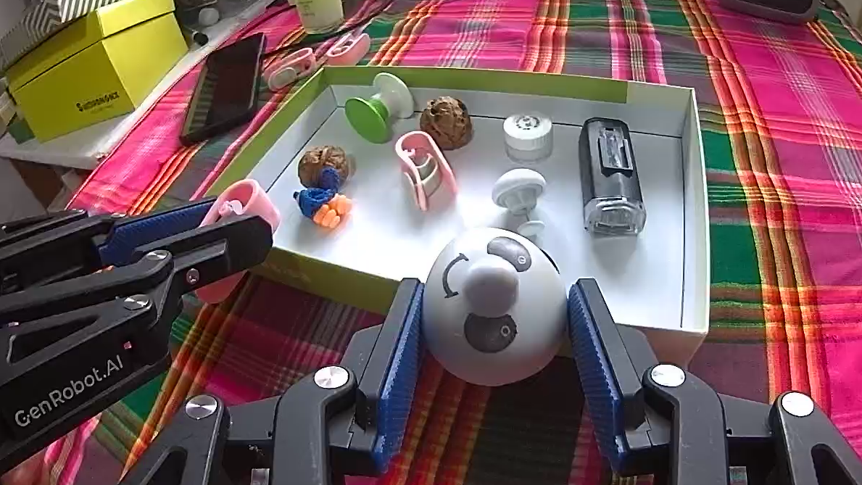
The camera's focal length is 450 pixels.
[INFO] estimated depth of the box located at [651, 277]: 18 cm
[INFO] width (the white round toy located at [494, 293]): 4 cm
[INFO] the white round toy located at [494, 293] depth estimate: 11 cm
